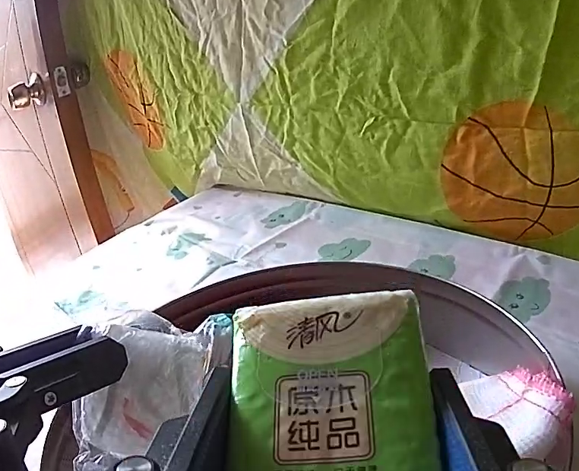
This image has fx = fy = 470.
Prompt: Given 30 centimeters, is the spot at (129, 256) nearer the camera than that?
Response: nope

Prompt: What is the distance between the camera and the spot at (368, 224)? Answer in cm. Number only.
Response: 51.0

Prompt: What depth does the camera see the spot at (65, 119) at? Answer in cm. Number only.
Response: 77.2

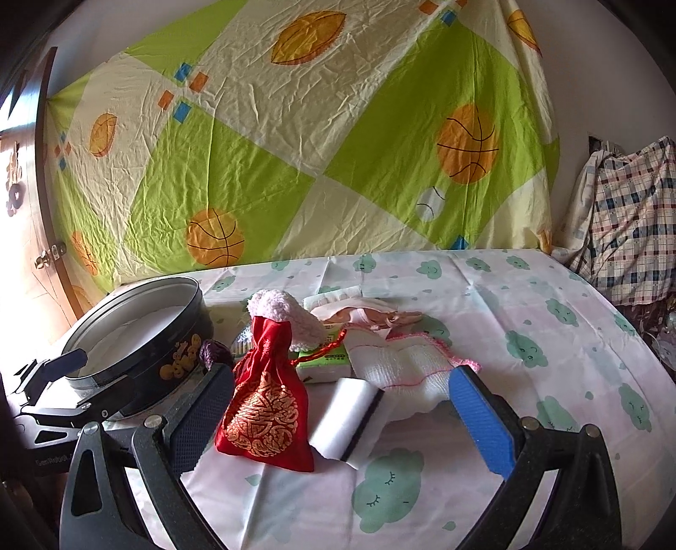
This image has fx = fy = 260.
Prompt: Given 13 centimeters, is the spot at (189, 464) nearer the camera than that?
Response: yep

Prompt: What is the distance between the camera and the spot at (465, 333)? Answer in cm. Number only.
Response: 27.8

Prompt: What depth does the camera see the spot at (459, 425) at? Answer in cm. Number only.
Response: 17.6

